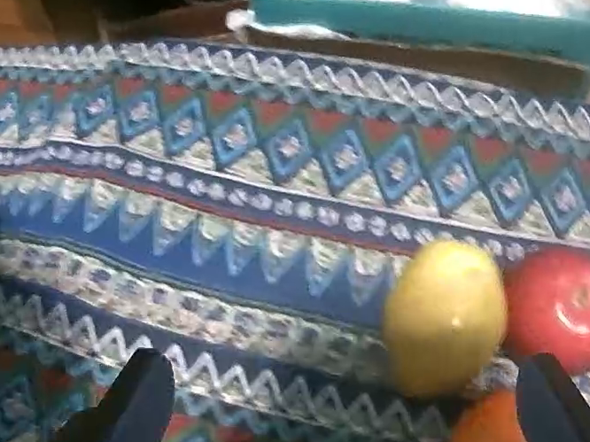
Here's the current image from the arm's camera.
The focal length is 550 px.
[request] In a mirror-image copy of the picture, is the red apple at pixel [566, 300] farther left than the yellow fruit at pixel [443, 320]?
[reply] yes
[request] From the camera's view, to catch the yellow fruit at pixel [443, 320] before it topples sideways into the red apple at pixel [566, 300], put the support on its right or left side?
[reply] right
